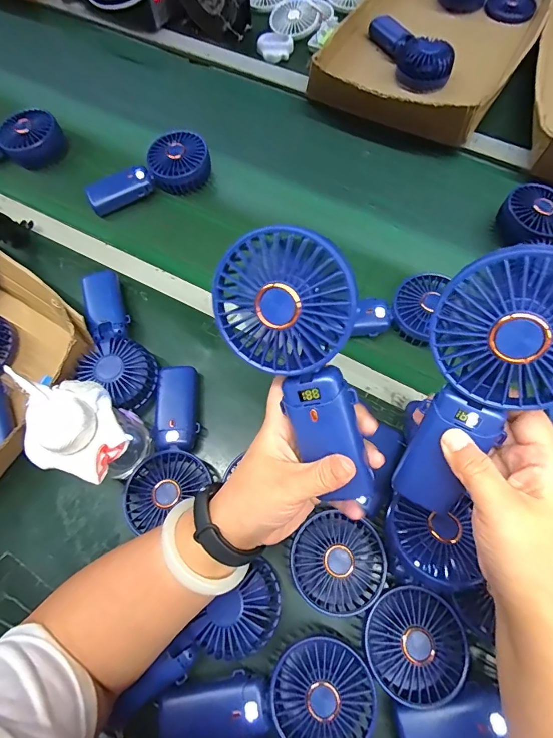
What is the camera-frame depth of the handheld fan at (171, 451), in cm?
43.2
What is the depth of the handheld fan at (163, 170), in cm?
58.9
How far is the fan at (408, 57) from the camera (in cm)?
66.8
